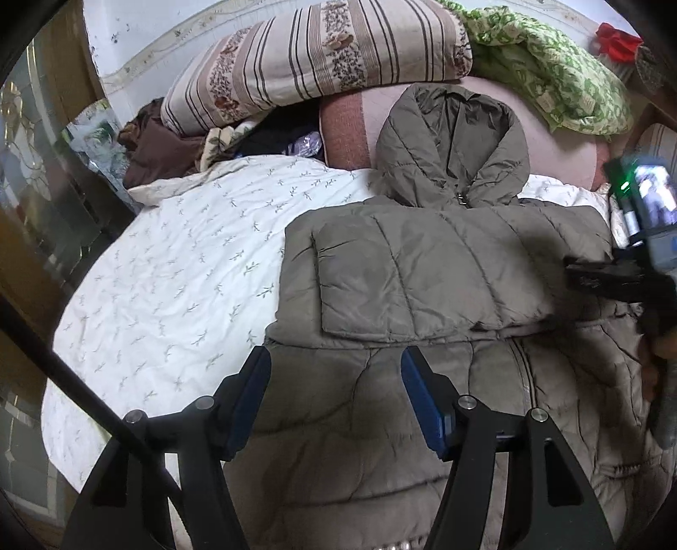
**How far from the camera would you say point (540, 365) is (millimeters)?**
175 mm

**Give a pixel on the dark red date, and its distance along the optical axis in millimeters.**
I can't answer that: there isn't a dark red date in the photo.

**Depth reading at the white leaf-print quilt @ (191, 271) (millimeters)?**
369 mm

**Give me the range from the camera to point (242, 119). Answer in millimeters.**
517 mm

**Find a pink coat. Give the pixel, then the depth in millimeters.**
No pink coat in view, so I can't say.

**Where in the image do you see a large olive-grey quilted hooded coat, and how far from the camera (in millimeters)?**
(381, 395), 186 mm

